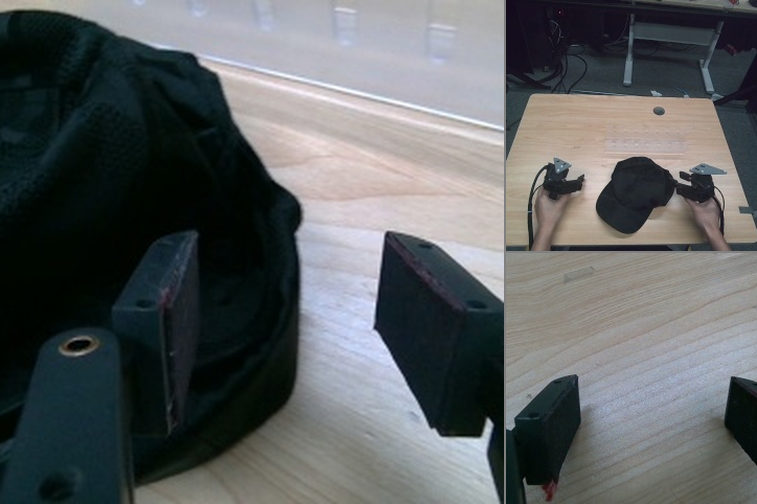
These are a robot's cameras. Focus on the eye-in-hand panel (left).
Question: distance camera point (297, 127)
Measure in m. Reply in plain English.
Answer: The distance from the camera to point (297, 127) is 0.212 m.

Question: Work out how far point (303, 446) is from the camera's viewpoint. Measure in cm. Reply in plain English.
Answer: From the viewpoint of this photo, point (303, 446) is 13.8 cm away.

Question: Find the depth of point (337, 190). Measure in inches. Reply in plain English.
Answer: The distance between the lens and point (337, 190) is 7.4 in.

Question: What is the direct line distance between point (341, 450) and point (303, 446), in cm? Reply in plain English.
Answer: The vector from point (341, 450) to point (303, 446) has a length of 1.1 cm.

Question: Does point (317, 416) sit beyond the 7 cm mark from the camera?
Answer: Yep

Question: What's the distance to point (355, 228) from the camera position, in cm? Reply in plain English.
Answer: Point (355, 228) sits 17.7 cm from the camera.

